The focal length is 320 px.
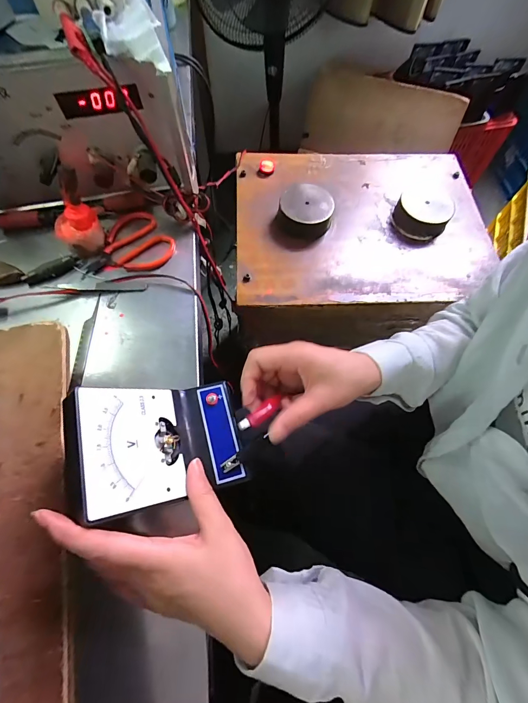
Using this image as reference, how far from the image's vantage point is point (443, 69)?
111.7 cm

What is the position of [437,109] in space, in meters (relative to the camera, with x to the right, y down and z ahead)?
(0.559, -0.781, 1.045)

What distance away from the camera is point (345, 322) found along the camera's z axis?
573mm

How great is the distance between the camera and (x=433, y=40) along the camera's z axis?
1163 mm

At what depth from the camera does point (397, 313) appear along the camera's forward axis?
54.9 centimetres

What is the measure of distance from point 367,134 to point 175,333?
3.749 ft

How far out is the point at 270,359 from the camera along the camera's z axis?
11.69 inches

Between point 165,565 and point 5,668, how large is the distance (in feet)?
0.512

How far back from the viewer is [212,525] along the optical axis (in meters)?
0.245

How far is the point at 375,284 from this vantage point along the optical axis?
0.528 metres

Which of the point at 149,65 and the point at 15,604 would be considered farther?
the point at 149,65

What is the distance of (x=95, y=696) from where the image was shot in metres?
0.267

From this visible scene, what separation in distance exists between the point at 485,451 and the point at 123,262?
432mm

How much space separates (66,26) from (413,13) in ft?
4.436

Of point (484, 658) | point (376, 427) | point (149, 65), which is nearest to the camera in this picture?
point (484, 658)

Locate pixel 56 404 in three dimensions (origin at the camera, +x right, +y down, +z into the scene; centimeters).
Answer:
(-20.4, 5.2, 31.9)

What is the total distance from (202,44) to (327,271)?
894 mm

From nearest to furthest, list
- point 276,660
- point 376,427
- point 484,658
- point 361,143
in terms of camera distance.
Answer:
1. point 276,660
2. point 484,658
3. point 376,427
4. point 361,143

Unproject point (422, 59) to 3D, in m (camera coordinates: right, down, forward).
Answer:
(0.593, -1.091, 1.214)

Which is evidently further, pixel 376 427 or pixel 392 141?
pixel 392 141

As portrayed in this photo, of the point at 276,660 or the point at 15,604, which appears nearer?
the point at 276,660

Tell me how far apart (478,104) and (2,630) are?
1.640 meters

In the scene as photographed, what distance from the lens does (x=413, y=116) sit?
1.073m
